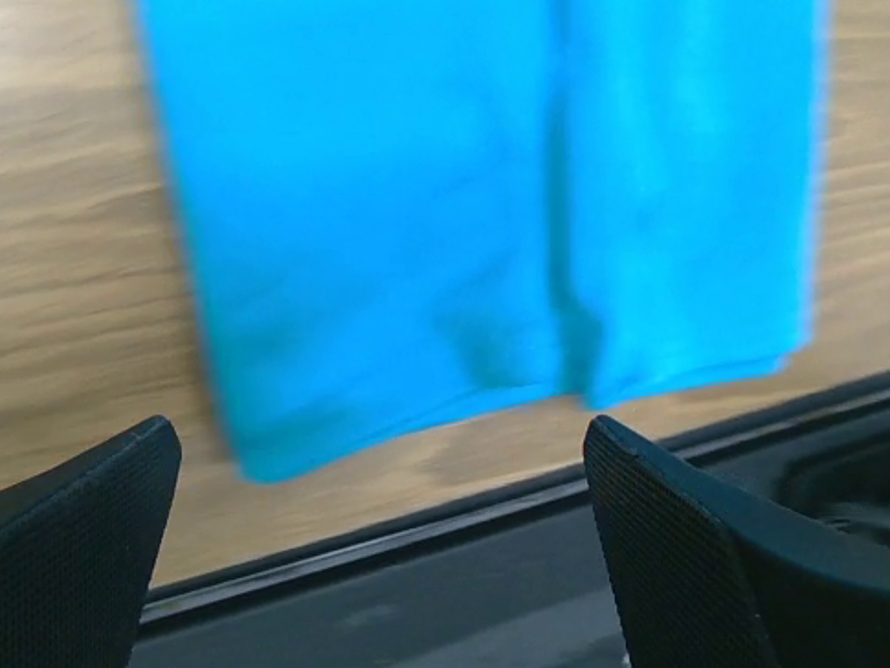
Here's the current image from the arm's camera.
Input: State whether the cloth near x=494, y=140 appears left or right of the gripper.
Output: right
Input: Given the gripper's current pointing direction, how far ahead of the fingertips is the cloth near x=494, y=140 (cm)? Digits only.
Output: 10.5
